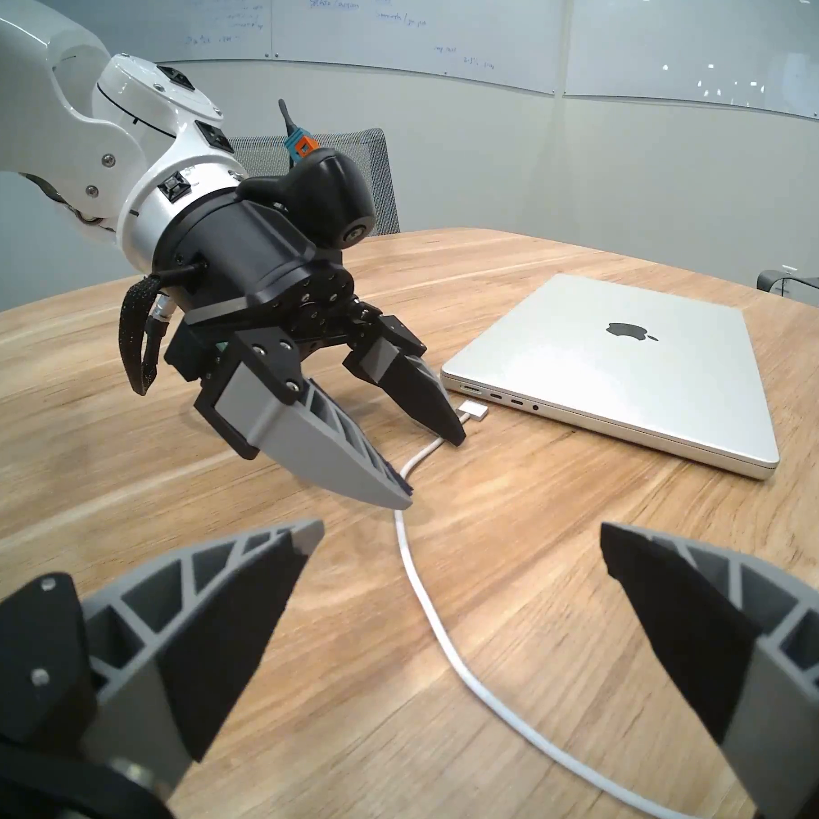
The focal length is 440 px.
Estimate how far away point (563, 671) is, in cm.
14.8
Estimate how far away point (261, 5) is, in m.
1.325
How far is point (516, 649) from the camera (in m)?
0.155
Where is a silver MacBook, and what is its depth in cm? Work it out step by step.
Pixel: (650, 368)
Edges: (497, 322), (765, 399)
Span in pixels = sqrt((765 - 497)^2 + (399 - 322)^2) = 279 px
Physical span ≈ 21.8 cm
Distance = focal length * physical span / span in pixels = 440 * 21.8 / 279 = 34.4 cm
